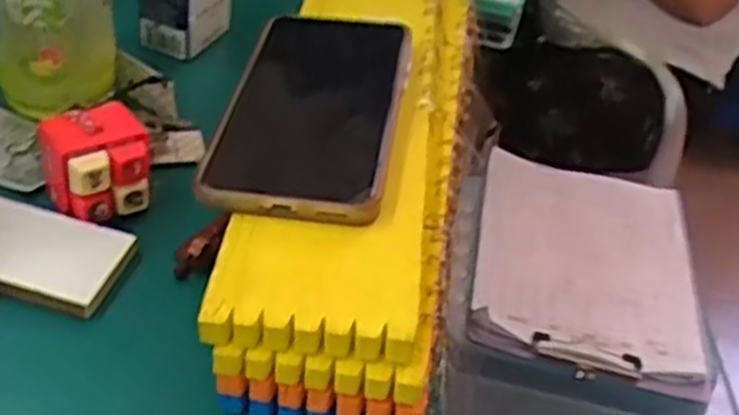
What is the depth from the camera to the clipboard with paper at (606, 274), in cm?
88.1
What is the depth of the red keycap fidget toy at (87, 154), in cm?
41.9
